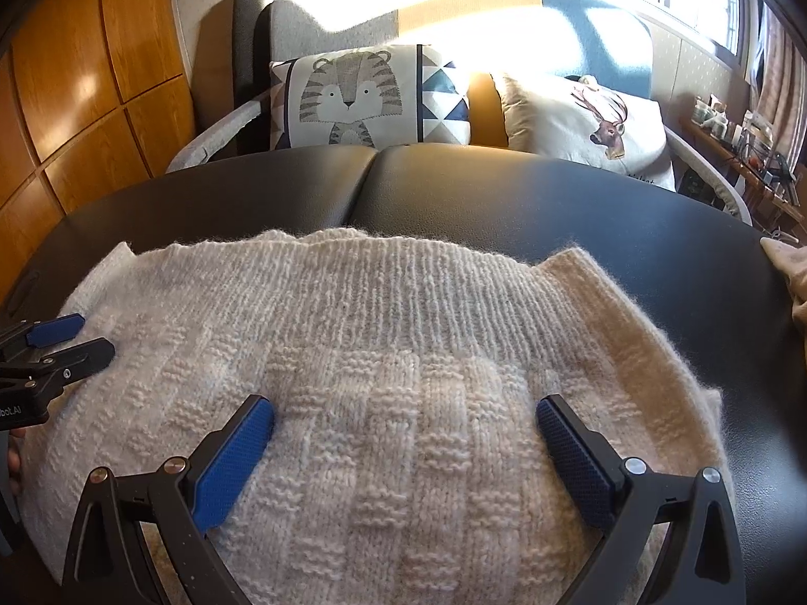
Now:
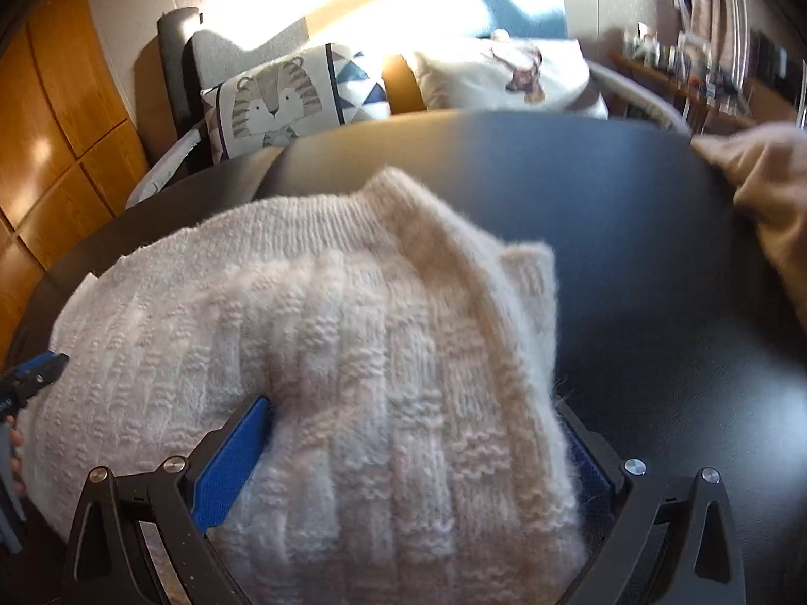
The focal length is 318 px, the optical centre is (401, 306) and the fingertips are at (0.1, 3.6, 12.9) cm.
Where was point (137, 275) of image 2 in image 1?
[206, 287]
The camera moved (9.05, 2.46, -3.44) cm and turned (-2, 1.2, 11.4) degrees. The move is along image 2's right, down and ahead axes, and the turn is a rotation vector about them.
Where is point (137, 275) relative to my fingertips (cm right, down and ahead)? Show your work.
In image 1: (206, 287)
Lens distortion: too large to triangulate
Estimated depth ≈ 16.5 cm
Right of the camera ≈ -18.6 cm
Down from the camera ≈ -2.2 cm
Offset = (right, down, depth) - fingertips = (-18.6, -2.2, 16.5) - (0.1, 3.6, 12.9) = (-18.7, -5.8, 3.6) cm
Between the fingers? no
